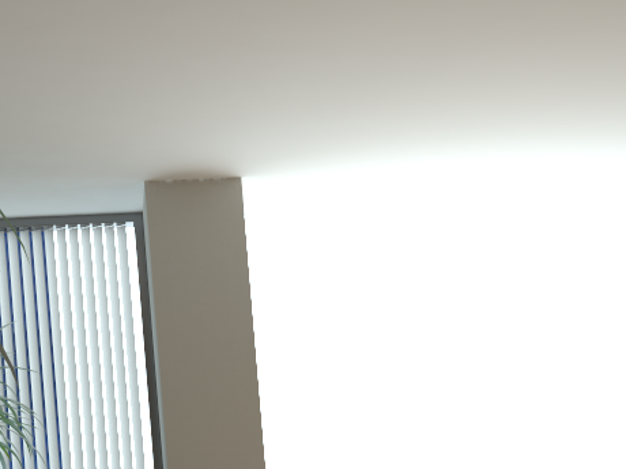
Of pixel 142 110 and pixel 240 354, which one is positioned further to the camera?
pixel 240 354

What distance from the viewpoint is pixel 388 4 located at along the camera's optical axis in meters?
5.16

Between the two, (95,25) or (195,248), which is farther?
(195,248)

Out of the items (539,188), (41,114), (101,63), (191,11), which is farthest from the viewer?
(539,188)

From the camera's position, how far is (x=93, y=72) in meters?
5.67

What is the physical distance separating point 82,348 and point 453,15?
405 centimetres

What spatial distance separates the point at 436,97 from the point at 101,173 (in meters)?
2.15

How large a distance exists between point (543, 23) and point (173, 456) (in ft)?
11.3

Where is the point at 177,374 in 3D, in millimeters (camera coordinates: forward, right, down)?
(7395, -836, 862)

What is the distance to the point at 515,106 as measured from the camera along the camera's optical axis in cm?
670

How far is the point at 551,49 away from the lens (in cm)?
585

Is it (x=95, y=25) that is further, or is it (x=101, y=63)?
(x=101, y=63)

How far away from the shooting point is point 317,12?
17.0 feet

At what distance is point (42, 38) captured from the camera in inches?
206

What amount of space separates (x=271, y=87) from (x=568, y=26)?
1.46 metres

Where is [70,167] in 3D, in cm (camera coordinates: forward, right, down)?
(719, -141, -37)

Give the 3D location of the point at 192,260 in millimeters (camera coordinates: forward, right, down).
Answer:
(7559, -747, 167)

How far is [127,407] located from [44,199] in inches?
59.3

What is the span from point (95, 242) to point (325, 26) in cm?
361

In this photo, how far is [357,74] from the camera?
5975mm

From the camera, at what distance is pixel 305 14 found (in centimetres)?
519

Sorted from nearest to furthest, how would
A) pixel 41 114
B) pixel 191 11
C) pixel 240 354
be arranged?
pixel 191 11 < pixel 41 114 < pixel 240 354

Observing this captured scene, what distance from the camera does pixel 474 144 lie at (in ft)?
24.3
